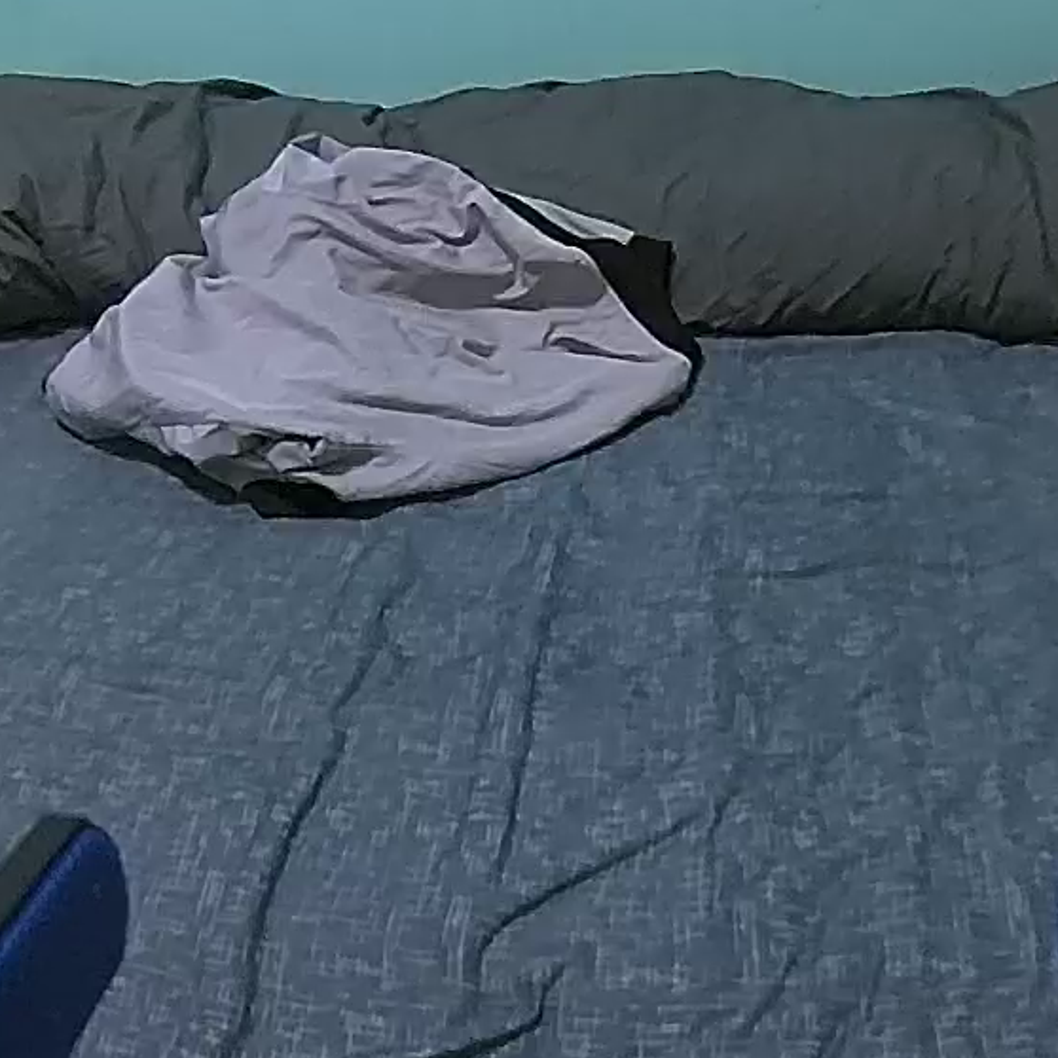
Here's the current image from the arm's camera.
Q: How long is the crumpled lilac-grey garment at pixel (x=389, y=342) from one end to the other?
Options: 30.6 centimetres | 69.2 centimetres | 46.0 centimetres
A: 46.0 centimetres
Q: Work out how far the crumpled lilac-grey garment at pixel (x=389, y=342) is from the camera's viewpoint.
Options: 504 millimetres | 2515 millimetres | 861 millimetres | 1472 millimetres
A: 861 millimetres
